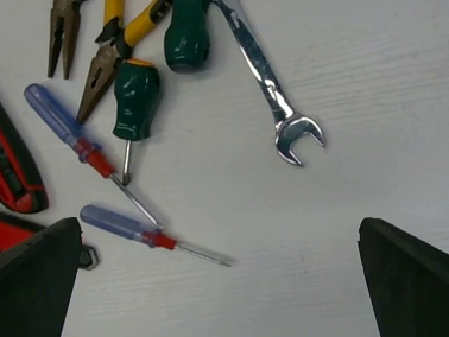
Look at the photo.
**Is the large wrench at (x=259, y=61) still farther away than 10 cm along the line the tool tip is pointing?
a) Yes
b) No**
a

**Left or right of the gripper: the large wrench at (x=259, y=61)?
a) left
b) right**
b

